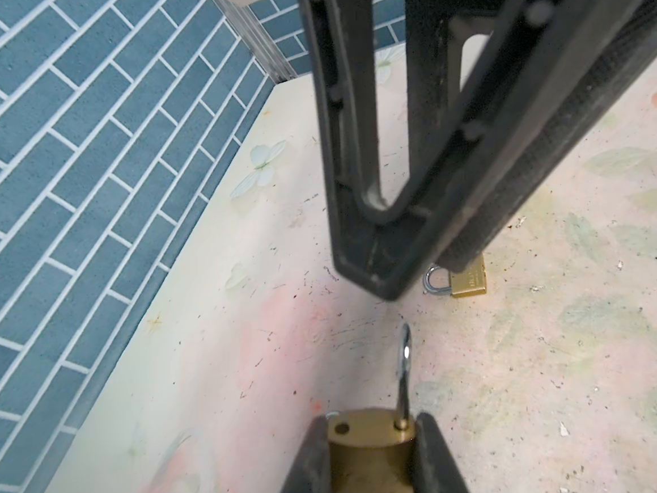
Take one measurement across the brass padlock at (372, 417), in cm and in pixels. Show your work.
Actual span ≈ 1.9 cm
Edge pixels: (328, 420), (410, 416)
Apparent span = √((410 − 328)² + (420 − 416)²) = 82 px
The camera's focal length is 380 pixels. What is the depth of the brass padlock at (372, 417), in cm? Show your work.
Distance from the camera = focal length × actual span ÷ apparent span = 380 × 1.9 ÷ 82 = 8.8 cm
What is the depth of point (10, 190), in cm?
44.0
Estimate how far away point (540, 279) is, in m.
0.294
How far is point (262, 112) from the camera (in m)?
0.710
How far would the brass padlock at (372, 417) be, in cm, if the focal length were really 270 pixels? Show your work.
Distance from the camera = focal length × actual span ÷ apparent span = 270 × 1.9 ÷ 82 = 6.3 cm
